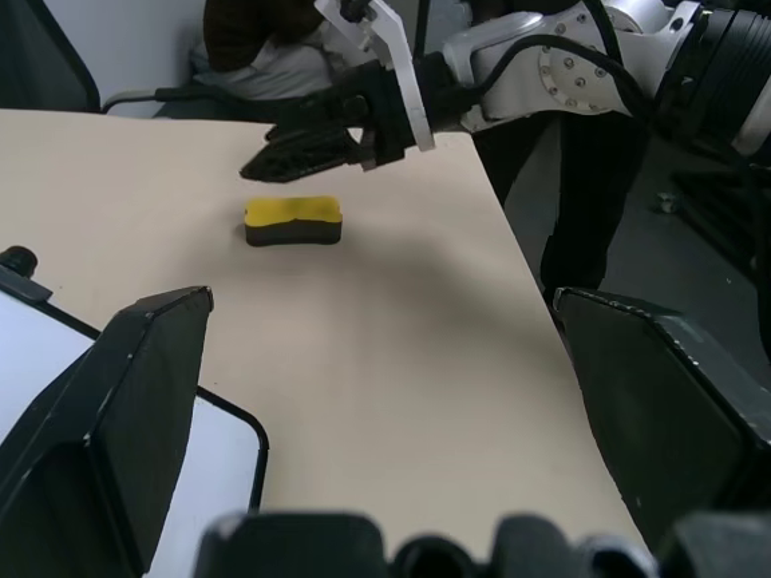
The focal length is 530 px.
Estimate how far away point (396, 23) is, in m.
0.301
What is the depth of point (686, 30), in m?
0.265
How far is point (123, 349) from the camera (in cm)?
6.9
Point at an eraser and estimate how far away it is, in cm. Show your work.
Position in the image: (293, 220)
Endpoints: (244, 221), (341, 219)
Size in pixels = sqrt((341 - 244)^2 + (221 - 219)^2) = 97 px
True size ≈ 7.5 cm
Distance = focal length * true size / size in pixels = 530 * 7.5 / 97 = 41.0 cm
